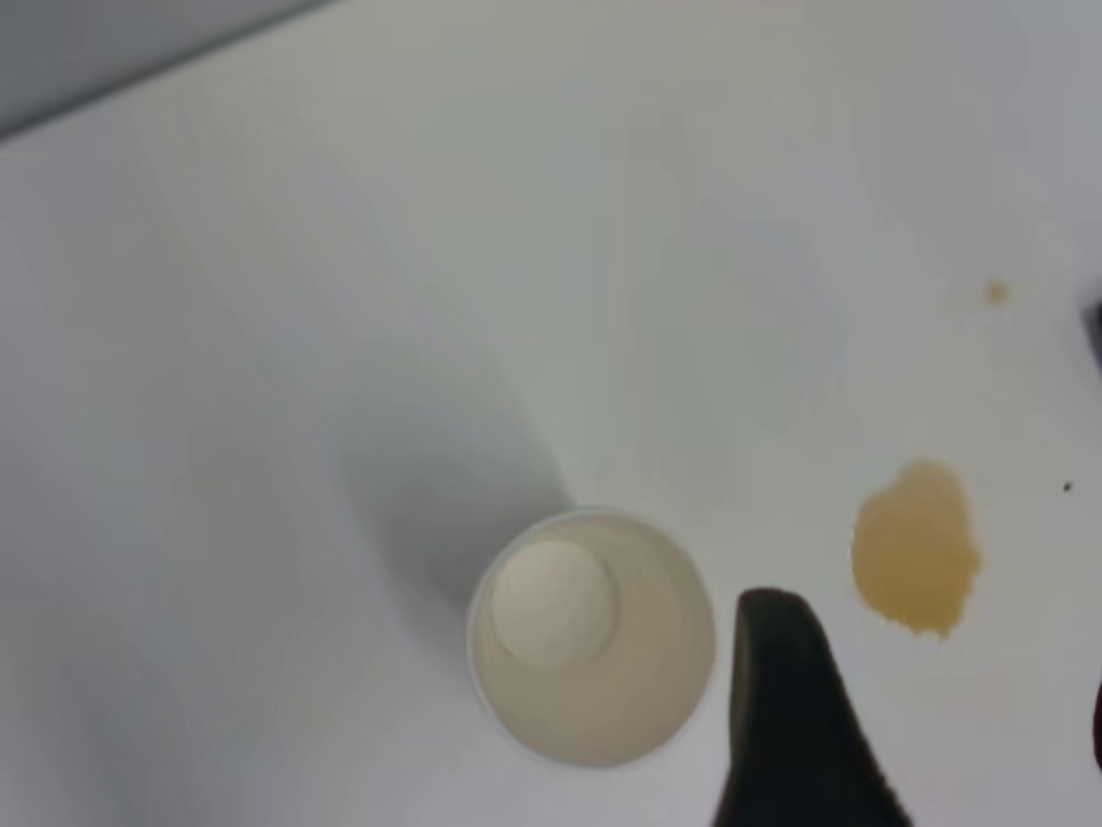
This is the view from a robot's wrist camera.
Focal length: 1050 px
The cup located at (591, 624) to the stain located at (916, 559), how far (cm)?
15.7

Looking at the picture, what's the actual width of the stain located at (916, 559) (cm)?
6.3

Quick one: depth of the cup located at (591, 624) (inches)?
18.6

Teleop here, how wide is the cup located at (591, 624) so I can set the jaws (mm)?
105

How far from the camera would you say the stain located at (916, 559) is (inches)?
19.6

